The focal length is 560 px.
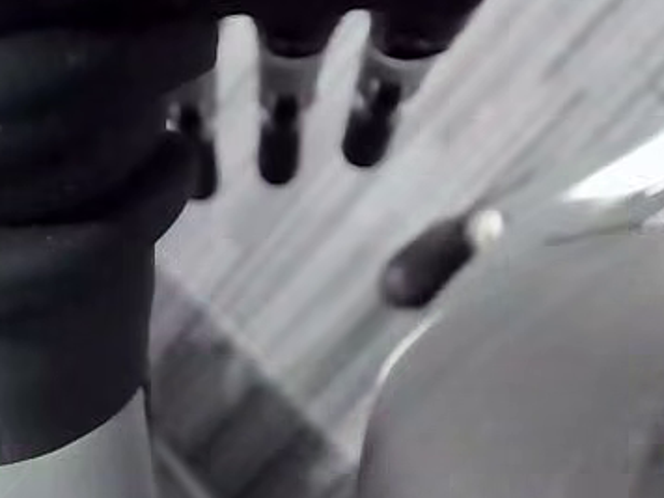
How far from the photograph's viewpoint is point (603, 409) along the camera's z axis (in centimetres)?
12.3

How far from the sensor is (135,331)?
69 mm

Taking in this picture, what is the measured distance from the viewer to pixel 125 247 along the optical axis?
0.061 metres

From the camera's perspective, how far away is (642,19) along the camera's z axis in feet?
1.723

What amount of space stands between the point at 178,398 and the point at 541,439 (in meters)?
0.619

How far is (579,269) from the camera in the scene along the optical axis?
0.178 meters

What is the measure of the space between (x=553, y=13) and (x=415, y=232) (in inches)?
9.32

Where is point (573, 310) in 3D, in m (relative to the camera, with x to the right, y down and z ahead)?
(0.061, 0.015, 0.154)

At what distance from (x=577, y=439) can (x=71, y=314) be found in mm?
101

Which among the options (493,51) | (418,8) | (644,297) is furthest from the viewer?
(493,51)

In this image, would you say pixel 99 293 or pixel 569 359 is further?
pixel 569 359

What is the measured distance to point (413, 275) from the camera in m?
0.583

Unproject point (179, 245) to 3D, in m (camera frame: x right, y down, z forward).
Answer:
(-0.182, -0.005, 0.657)

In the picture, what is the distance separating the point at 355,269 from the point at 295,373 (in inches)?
5.46

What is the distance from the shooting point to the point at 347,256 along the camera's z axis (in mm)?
613

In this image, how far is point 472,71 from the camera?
562mm

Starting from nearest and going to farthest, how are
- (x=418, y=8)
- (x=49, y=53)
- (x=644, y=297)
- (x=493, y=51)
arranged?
(x=49, y=53)
(x=418, y=8)
(x=644, y=297)
(x=493, y=51)

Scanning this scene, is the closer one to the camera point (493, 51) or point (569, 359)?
point (569, 359)

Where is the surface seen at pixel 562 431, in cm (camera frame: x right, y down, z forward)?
(4.6, 3.6, 12.2)

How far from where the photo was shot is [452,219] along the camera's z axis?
0.587 meters

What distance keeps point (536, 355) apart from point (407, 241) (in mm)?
458

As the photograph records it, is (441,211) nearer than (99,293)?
No

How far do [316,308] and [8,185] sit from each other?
1.912ft
